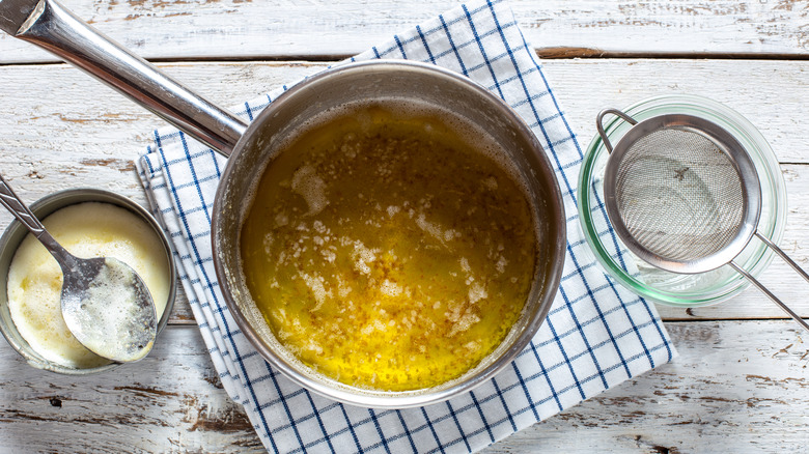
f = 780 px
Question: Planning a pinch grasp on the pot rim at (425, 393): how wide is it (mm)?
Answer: 164 mm

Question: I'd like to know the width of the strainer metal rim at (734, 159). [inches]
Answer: 3.3 in

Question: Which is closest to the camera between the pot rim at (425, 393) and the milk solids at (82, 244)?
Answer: The pot rim

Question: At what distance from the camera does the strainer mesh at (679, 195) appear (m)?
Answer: 0.437 m

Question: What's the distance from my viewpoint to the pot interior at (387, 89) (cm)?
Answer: 40.2 cm

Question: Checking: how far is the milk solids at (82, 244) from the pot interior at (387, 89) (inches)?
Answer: 7.8 in

